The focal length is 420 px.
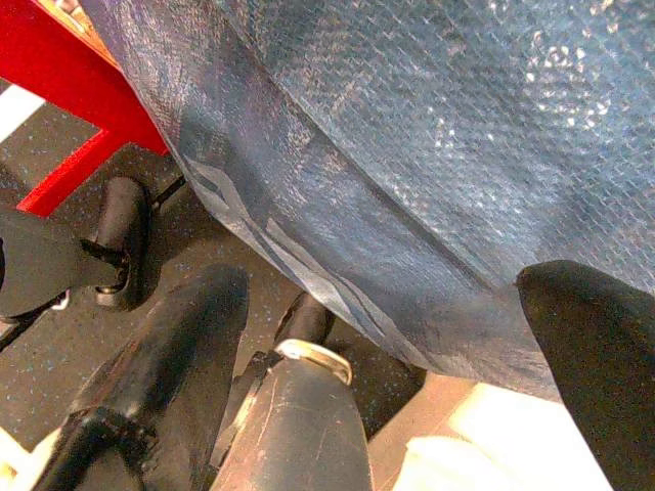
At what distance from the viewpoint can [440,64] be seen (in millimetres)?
89

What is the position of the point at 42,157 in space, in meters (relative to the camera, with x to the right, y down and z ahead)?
(-0.418, -0.123, 0.603)

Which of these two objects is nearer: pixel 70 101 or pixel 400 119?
pixel 400 119

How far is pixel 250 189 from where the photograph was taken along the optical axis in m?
0.24

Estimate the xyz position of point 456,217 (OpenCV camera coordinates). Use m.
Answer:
(0.037, -0.007, 0.118)

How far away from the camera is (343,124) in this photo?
11.9 centimetres

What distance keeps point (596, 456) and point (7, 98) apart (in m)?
0.77

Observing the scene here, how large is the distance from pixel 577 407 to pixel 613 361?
0.056 ft

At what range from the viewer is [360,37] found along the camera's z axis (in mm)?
96

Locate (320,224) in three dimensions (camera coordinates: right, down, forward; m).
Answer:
(-0.003, -0.007, 0.184)

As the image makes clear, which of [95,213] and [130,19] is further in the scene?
[95,213]

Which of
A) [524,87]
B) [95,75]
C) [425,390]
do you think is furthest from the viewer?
[425,390]

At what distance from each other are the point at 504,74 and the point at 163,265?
603mm

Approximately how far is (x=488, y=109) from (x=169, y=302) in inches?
2.99

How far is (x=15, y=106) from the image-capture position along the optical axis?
1.957 ft

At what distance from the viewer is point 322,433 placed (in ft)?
0.56

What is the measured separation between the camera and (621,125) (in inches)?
3.02

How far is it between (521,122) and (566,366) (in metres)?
0.05

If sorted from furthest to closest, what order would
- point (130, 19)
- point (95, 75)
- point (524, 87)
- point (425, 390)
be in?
point (425, 390) > point (95, 75) > point (130, 19) > point (524, 87)

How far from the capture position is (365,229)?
16.2 centimetres

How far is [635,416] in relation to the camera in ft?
0.22

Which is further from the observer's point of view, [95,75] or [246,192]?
[95,75]

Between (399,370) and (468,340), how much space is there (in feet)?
1.49
